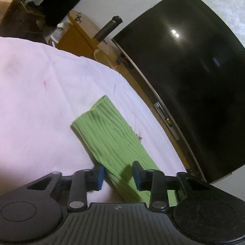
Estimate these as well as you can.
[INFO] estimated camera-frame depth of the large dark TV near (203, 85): 70.6 cm
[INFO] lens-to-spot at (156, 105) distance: 83.6 cm
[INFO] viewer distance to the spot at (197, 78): 71.5 cm
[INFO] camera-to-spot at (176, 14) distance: 64.6 cm
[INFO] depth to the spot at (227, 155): 71.6 cm
